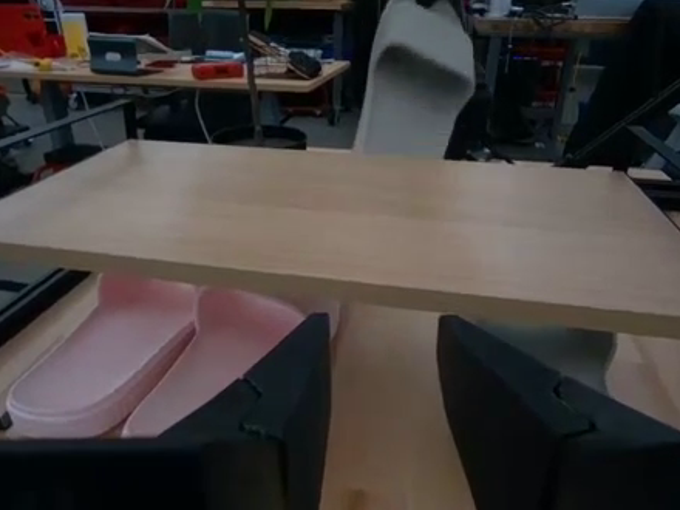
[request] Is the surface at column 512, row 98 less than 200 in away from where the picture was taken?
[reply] Yes.
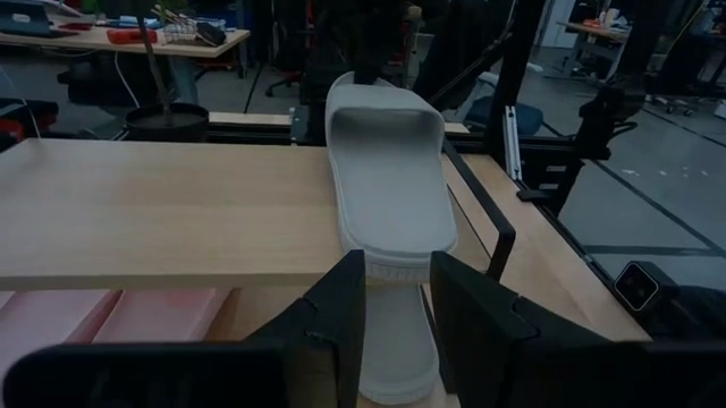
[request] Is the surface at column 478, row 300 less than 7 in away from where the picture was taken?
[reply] Yes.
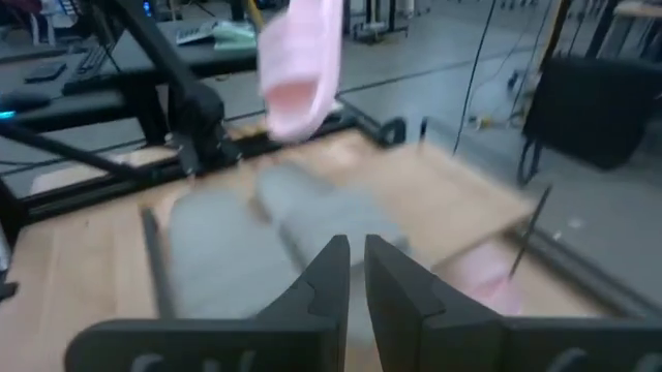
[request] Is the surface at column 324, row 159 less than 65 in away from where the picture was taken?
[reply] Yes.
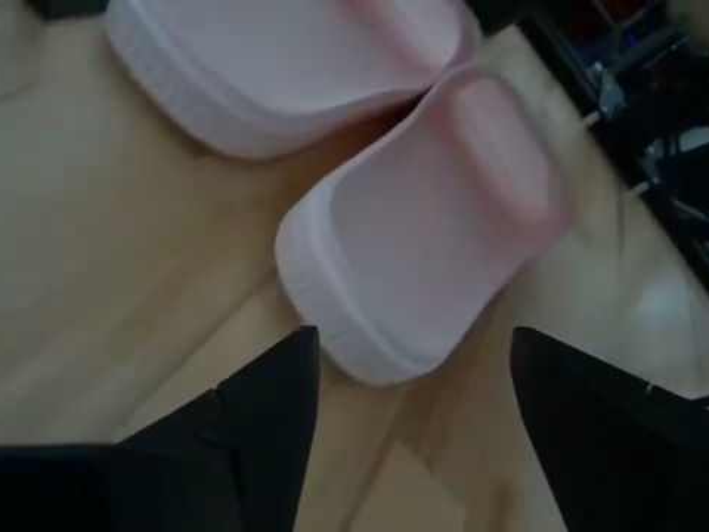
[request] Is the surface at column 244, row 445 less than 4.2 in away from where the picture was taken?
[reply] Yes.
